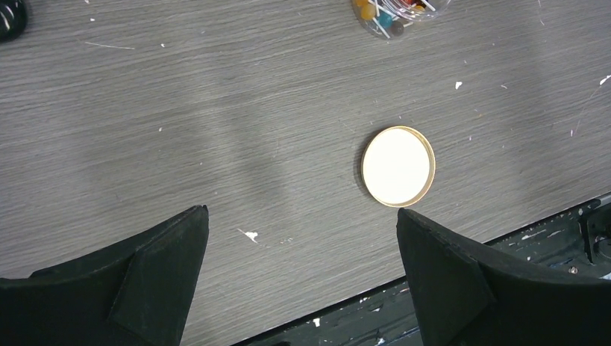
Check whether the distance from the camera to the point at x=89, y=201 is below 120 mm.
Answer: nope
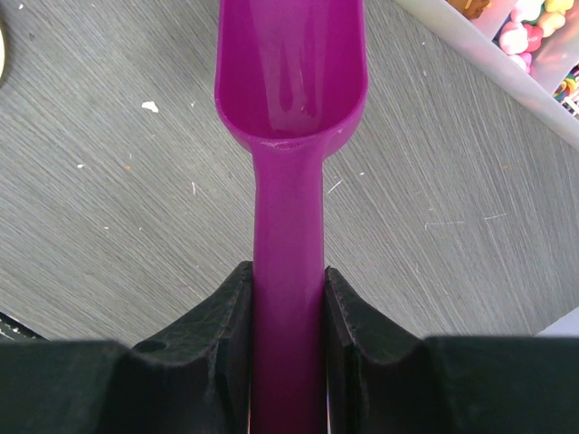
Check whether the distance from the camera to the point at x=81, y=187 is below 600 mm.
Answer: yep
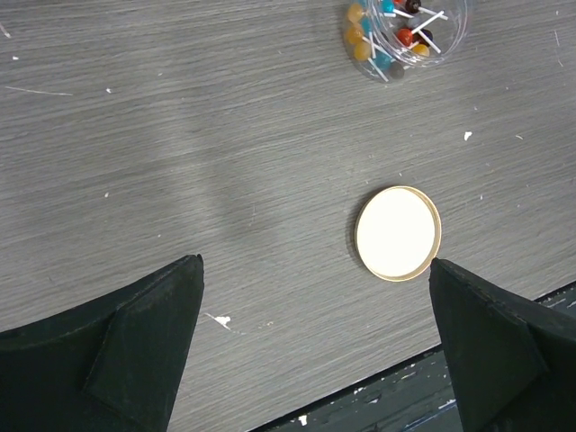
Check whether the distance from the camera to the point at x=410, y=269 is below 740 mm.
Answer: yep
